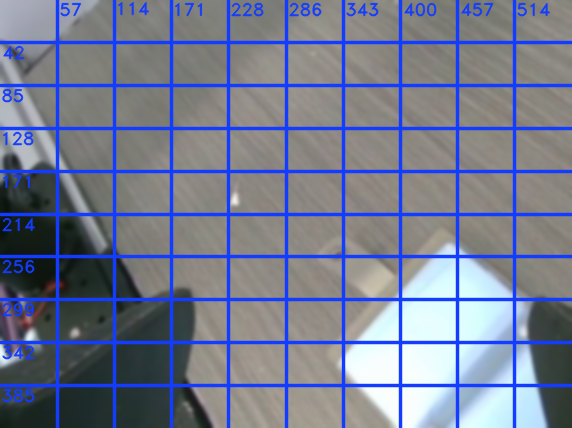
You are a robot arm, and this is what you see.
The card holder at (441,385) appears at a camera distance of 0.309 m.
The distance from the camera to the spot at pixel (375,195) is 0.390 m.
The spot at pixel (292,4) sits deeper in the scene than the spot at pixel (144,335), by 0.375 m.
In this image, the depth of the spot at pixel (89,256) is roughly 0.488 m.
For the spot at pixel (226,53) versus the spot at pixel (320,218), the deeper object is the spot at pixel (226,53).
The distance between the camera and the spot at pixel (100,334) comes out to 0.118 m.
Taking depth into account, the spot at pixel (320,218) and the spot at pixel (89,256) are 0.196 m apart.
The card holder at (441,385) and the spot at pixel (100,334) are 0.235 m apart.
